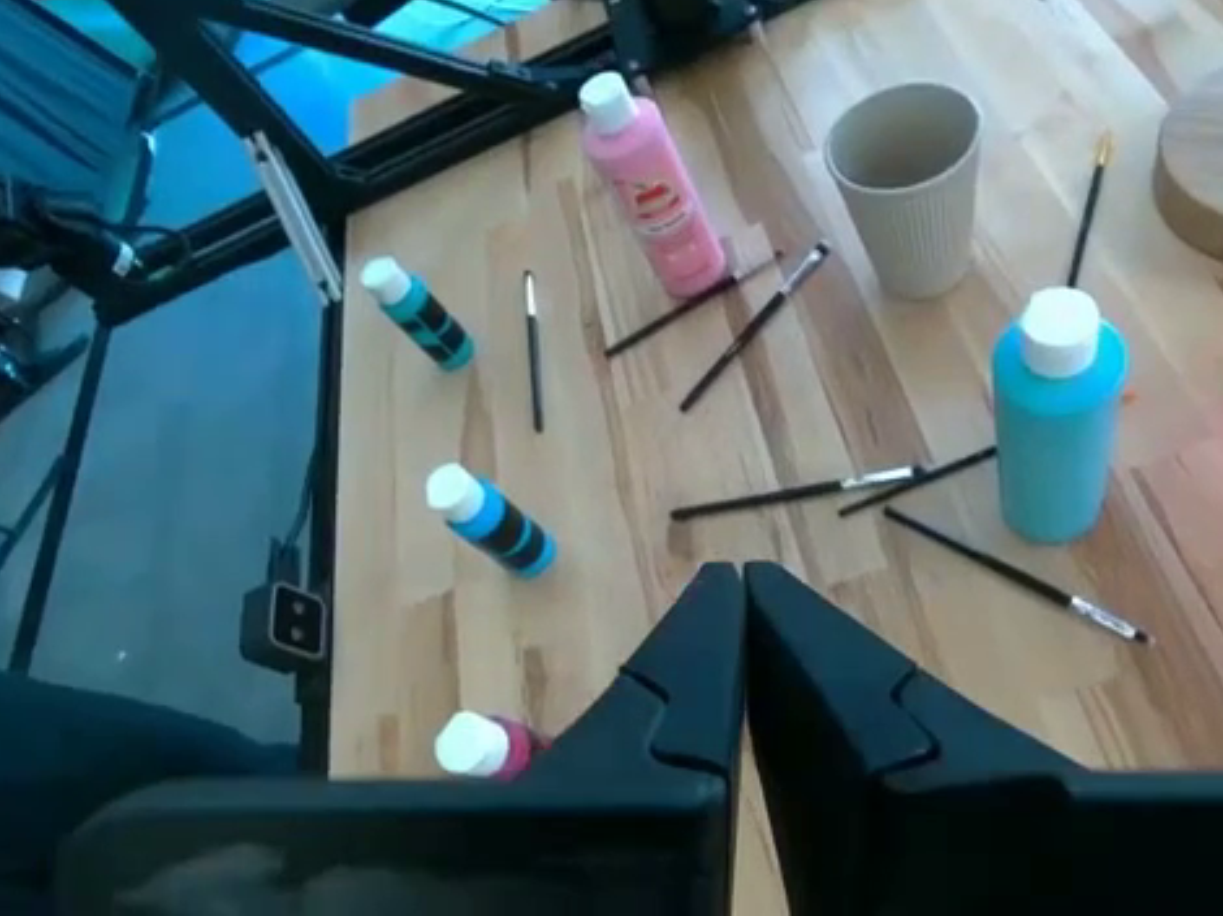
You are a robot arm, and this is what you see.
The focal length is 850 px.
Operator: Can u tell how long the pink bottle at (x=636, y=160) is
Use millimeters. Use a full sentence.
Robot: The longest visible dimension of the pink bottle at (x=636, y=160) is 159 millimeters.
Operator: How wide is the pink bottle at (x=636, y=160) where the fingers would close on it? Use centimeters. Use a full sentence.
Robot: The real-world width of the pink bottle at (x=636, y=160) is close to 4.3 centimeters.
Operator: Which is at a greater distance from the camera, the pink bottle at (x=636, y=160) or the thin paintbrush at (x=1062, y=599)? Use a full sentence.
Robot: Of the pink bottle at (x=636, y=160) and the thin paintbrush at (x=1062, y=599), the one farther from the camera is the pink bottle.
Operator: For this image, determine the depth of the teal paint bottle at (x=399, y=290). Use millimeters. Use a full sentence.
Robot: The camera is separated from the teal paint bottle at (x=399, y=290) by 580 millimeters.
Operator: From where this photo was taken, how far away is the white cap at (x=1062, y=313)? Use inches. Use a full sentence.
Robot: The z-distance from the camera to the white cap at (x=1062, y=313) is 12.2 inches.
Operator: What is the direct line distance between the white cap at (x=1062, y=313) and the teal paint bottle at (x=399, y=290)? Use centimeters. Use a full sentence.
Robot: As the crow flies, the white cap at (x=1062, y=313) to the teal paint bottle at (x=399, y=290) is 43.2 centimeters.
